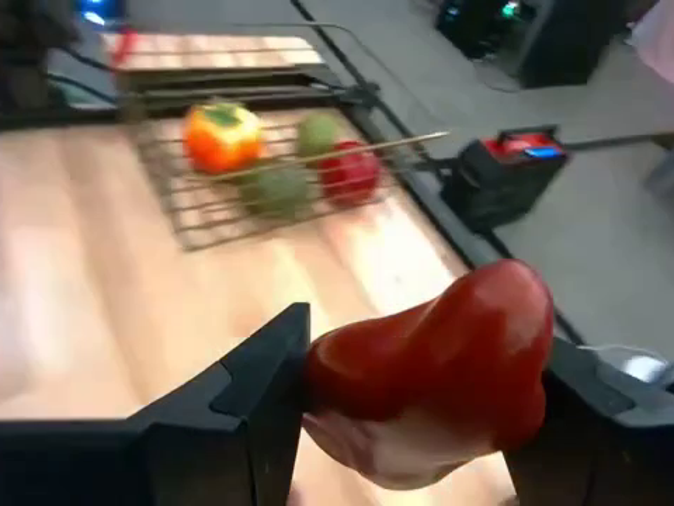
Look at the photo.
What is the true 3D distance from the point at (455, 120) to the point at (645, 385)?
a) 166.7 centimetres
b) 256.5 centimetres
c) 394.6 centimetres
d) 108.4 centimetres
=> b
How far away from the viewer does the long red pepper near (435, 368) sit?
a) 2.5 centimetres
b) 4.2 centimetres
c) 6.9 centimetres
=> c
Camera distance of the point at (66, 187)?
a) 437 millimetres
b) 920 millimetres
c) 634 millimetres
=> a
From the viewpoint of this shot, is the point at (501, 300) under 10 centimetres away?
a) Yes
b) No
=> a
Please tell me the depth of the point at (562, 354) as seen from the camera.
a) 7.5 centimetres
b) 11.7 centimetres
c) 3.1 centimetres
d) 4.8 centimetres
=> a
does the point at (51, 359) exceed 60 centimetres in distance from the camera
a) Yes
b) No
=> b
